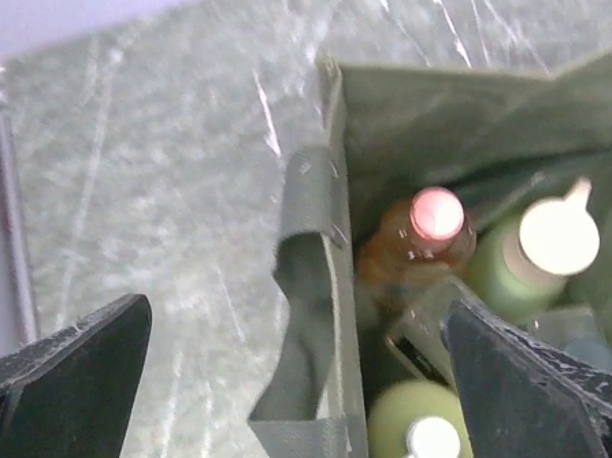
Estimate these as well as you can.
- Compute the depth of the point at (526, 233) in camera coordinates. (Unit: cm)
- 33.5 centimetres
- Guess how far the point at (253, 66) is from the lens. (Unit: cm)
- 59.8 centimetres
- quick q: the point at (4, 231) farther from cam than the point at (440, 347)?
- Yes
